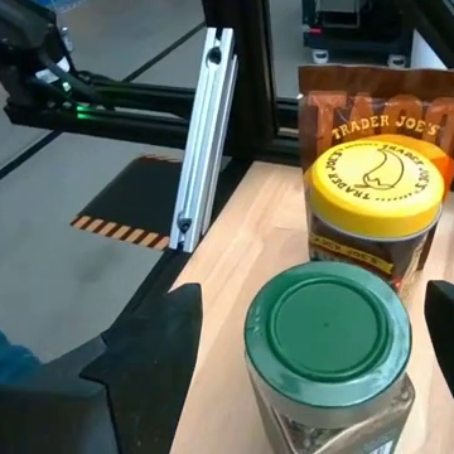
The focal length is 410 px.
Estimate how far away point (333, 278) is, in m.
0.12
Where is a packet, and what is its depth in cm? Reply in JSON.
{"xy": [401, 107], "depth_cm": 18.6}
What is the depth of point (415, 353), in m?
0.21
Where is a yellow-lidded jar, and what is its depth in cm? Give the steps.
Location: (376, 184)
Edges: (307, 182), (429, 230)
Apparent span = √((429 − 307)² + (230 − 182)²) = 131 px
True span ≈ 4.6 cm
Distance = focal length × true span / apparent span = 410 × 4.6 / 131 = 14.4 cm
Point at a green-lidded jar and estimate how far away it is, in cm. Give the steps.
Location: (328, 328)
Edges: (247, 358), (407, 358)
Apparent span = 407 − 247 = 160 px
True span ≈ 4.1 cm
Distance = focal length × true span / apparent span = 410 × 4.1 / 160 = 10.5 cm
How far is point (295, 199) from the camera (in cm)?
30.7
